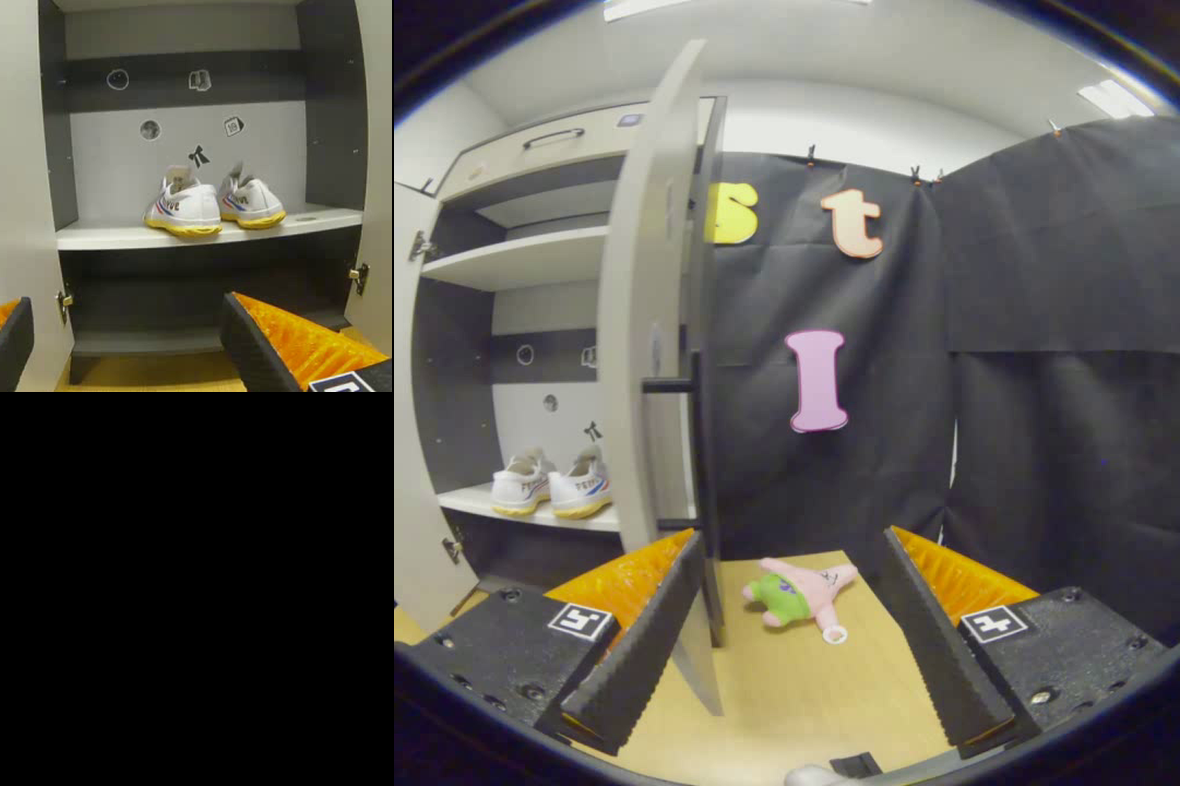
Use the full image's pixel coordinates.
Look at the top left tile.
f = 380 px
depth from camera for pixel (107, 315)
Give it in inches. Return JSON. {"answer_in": 24.4}
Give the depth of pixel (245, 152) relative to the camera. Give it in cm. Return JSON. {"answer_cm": 76.3}
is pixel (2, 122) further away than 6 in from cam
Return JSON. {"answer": true}
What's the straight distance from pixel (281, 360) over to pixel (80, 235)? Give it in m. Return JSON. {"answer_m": 0.467}
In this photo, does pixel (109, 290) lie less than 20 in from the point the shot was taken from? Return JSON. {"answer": false}
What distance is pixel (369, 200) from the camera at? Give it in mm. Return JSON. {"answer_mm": 521}
